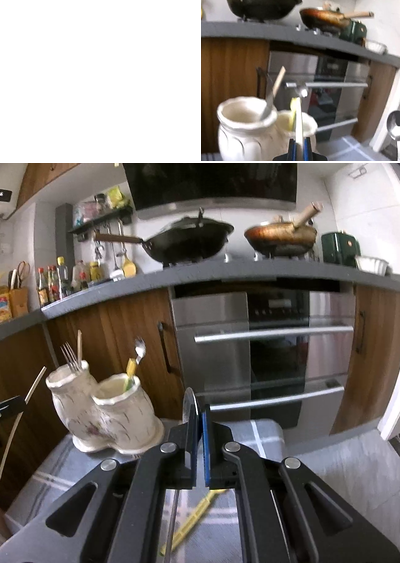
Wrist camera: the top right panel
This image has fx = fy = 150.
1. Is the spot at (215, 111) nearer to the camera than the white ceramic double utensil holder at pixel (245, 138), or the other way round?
the white ceramic double utensil holder at pixel (245, 138)
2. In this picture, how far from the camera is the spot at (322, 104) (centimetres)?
70.4 cm
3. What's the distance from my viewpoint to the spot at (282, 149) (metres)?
0.222 m
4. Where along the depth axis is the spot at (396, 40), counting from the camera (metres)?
1.064 m
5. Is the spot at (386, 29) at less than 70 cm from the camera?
no
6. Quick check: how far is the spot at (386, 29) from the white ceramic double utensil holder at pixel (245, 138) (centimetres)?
136.5 cm
